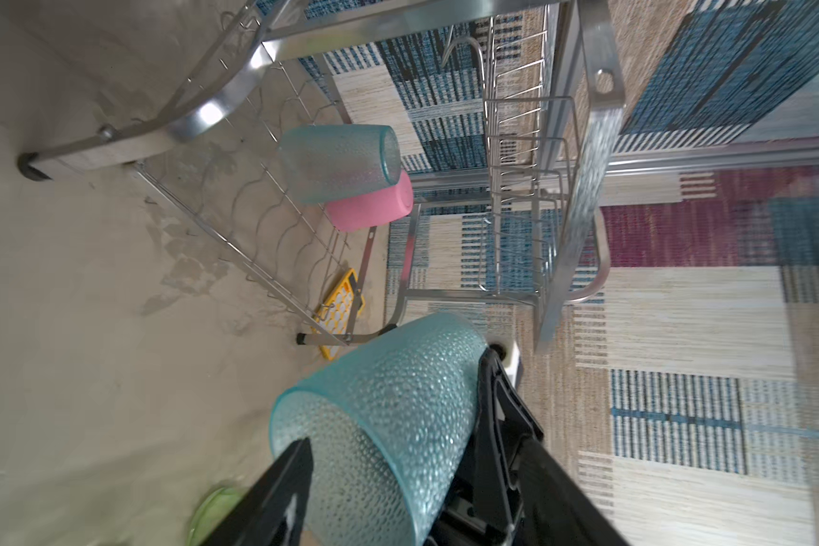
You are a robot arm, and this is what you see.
If only the pink cup at (373, 207) can be moved, which way, right or left, should it go in the camera image to line up with the gripper? -> right
Is nudging the teal cup at (337, 162) to the left in the camera frame the way to close the gap between it and the gripper? -> no
